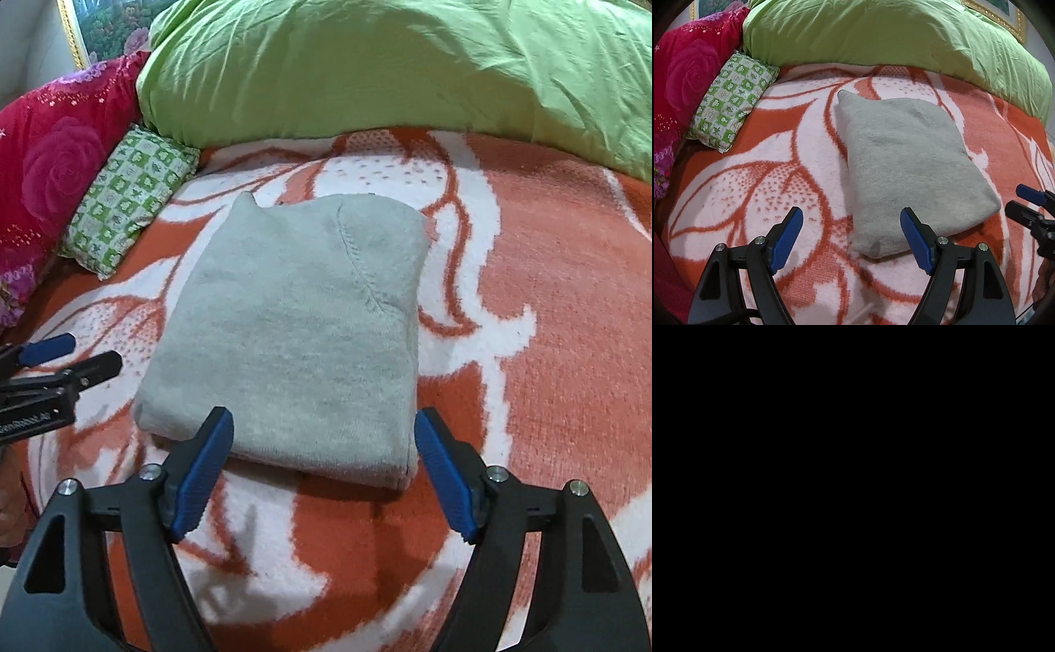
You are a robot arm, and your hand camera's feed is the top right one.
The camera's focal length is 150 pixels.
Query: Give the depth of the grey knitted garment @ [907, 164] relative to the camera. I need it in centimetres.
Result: 19.3 centimetres
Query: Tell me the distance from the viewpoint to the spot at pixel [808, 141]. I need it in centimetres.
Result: 30.0 centimetres
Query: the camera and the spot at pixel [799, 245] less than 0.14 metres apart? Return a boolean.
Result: False
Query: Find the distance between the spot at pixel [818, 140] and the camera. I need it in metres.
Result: 0.300 metres
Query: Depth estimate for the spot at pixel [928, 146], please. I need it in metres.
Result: 0.212 metres
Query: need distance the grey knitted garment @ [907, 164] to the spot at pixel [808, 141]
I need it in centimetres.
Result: 19.8 centimetres
